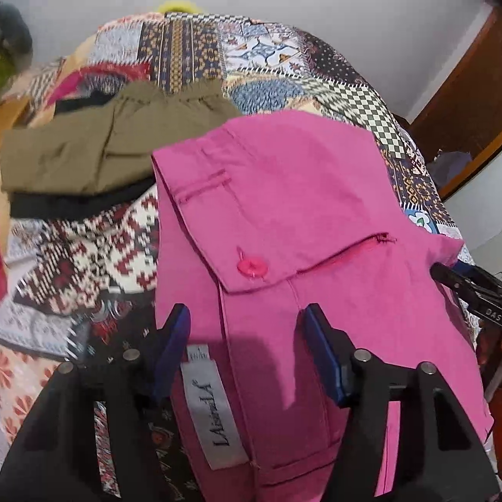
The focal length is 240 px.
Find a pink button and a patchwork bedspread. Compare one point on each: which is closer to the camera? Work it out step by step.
Pink button: pixel (253, 267), depth ≈ 13.3 cm
Patchwork bedspread: pixel (81, 300), depth ≈ 17.5 cm
Comparison: 13.3 < 17.5
Closer to the camera: pink button
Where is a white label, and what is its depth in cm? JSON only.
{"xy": [206, 396], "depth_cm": 9.5}
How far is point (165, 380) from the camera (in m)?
0.07
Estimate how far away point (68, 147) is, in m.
0.22
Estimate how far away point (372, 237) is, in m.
0.16
